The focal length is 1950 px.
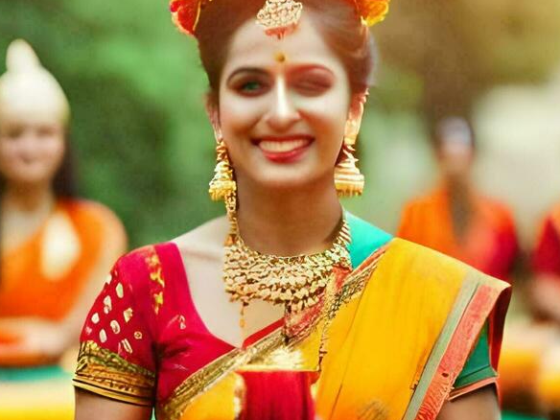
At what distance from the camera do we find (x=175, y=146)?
2213 centimetres

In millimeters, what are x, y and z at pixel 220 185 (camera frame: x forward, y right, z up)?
(3904, -119, 49)

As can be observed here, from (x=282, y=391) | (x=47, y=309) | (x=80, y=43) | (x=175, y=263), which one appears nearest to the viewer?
(x=282, y=391)

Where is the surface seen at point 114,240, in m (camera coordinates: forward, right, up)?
(8.41, -0.71, -0.13)

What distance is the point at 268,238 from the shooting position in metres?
3.94

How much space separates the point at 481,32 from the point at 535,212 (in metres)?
3.05

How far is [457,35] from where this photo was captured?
29.1 m

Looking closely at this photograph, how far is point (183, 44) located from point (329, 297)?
748 inches

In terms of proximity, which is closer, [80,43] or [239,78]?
[239,78]

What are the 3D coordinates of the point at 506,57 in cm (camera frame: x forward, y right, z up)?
(3030, 353, 238)

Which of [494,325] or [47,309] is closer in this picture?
[494,325]

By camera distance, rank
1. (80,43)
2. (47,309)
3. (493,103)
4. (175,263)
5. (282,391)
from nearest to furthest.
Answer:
(282,391), (175,263), (47,309), (80,43), (493,103)

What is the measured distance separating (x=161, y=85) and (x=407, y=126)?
6.25m

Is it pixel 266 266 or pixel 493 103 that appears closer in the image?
pixel 266 266

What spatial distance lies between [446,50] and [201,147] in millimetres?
7292

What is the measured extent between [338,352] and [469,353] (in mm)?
257

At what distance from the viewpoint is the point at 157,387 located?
153 inches

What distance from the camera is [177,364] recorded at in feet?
12.6

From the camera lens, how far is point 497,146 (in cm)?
3170

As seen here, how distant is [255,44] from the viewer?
383 centimetres

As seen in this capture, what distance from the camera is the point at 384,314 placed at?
12.6 ft

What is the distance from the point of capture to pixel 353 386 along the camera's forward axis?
3774 mm

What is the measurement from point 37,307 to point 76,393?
178 inches
